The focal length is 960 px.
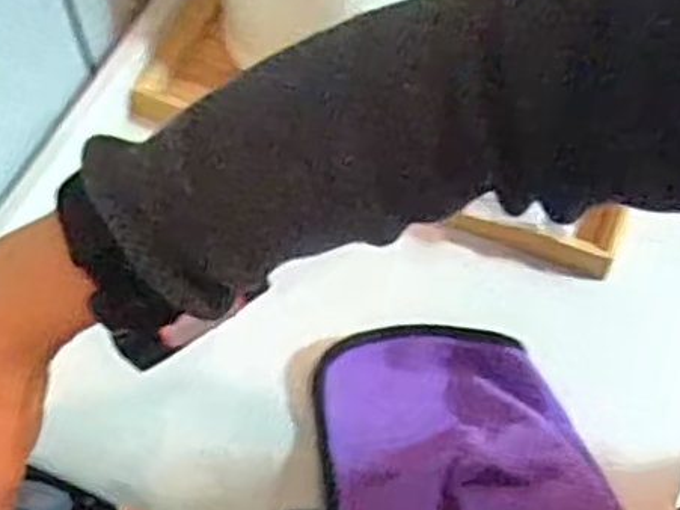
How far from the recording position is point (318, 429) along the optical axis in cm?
52.7

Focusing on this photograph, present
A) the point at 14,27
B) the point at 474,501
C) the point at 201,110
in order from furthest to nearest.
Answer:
the point at 14,27
the point at 474,501
the point at 201,110

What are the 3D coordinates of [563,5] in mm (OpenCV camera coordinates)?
(71, -79, 312)

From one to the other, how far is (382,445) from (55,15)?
31.2cm

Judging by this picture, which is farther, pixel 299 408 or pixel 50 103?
pixel 50 103

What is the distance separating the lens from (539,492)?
489 millimetres

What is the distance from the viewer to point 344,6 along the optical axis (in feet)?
1.90

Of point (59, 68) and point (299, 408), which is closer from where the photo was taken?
point (299, 408)

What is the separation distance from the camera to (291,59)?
0.34 metres

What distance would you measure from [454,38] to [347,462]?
26.5cm

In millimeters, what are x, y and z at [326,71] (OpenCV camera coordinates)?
(-5, -63, 338)

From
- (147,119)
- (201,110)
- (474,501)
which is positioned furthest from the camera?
(147,119)

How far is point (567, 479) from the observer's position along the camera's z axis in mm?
494

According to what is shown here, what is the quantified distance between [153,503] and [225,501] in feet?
0.13

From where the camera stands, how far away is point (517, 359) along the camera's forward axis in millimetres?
533

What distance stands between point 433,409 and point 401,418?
0.060 ft

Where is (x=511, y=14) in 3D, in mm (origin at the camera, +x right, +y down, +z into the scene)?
(56, -78, 318)

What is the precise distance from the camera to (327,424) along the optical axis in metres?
0.53

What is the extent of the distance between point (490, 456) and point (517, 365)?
0.192ft

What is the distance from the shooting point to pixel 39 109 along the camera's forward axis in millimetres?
603

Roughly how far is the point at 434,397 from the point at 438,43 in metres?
0.25

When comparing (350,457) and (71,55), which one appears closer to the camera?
(350,457)

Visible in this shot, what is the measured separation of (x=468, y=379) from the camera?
53.3 cm
